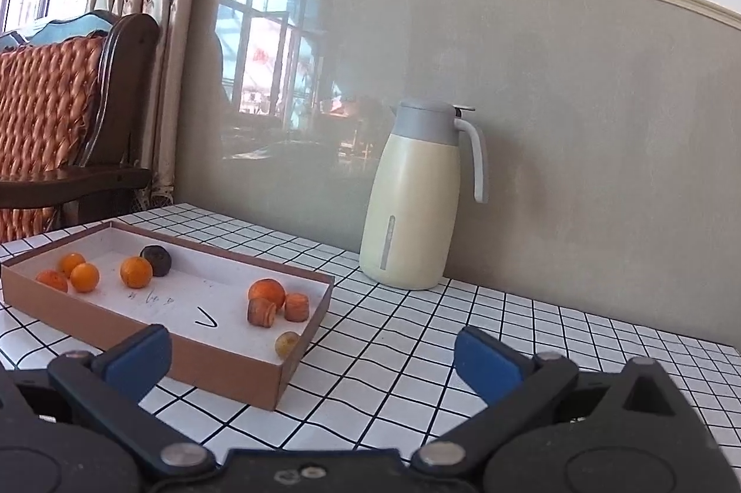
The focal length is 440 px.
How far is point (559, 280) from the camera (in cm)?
65.1
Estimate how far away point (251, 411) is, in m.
0.333
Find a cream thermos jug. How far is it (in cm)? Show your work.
Pixel: (413, 198)
Edges: (408, 288), (449, 104)
Size in the image = √((449 - 408)² + (288 - 104)²) = 189 px
True size ≈ 27.0 cm
Depth = focal length · true size / size in the image = 440 · 27.0 / 189 = 62.9 cm
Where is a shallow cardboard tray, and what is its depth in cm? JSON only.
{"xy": [231, 374], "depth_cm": 33.5}
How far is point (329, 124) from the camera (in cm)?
79.5
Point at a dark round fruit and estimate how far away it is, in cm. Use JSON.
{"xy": [155, 260], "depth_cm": 53.4}
